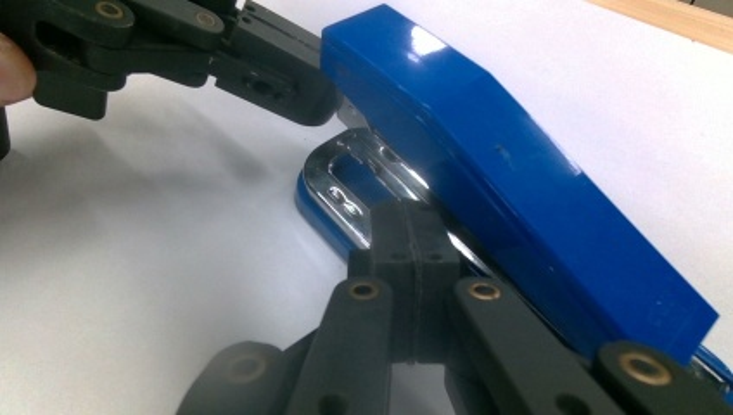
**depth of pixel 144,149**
15.6 centimeters

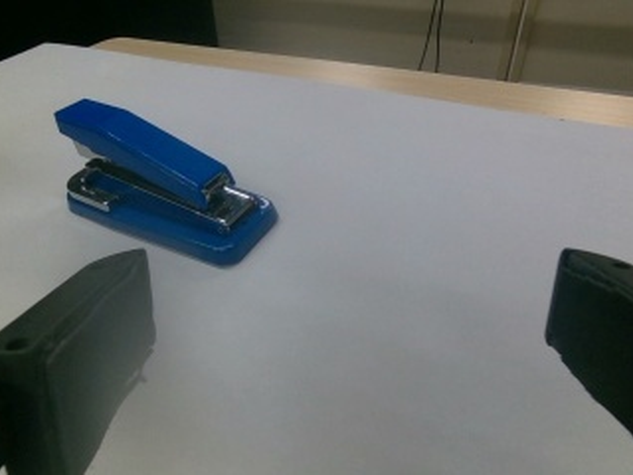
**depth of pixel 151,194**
23.4 centimeters

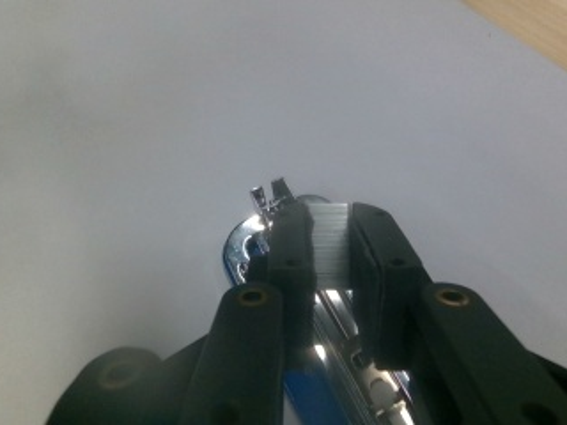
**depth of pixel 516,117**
20.5 centimeters

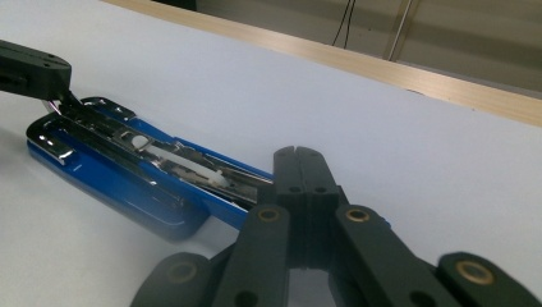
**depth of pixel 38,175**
16.5 centimeters

